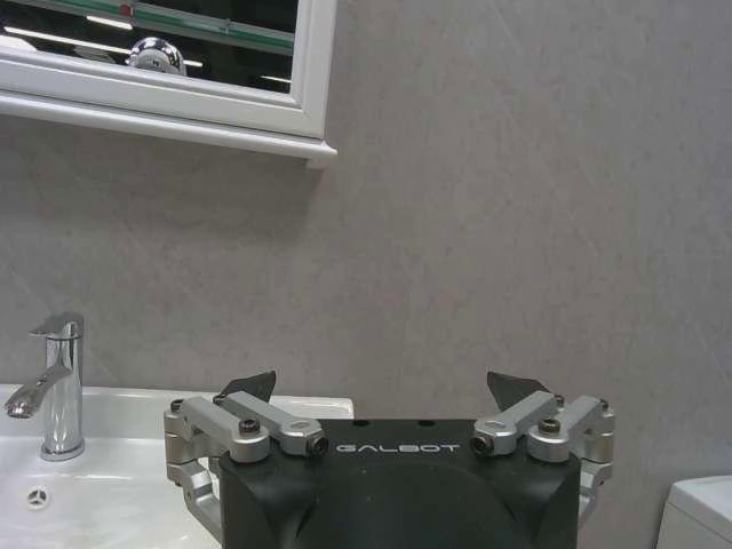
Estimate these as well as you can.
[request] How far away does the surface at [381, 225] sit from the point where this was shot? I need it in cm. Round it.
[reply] roughly 72 centimetres
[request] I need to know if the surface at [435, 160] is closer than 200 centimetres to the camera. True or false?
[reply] true
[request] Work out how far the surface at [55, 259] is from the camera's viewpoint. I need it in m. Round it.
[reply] roughly 0.62 metres
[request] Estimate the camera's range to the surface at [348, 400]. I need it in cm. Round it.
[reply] roughly 72 centimetres
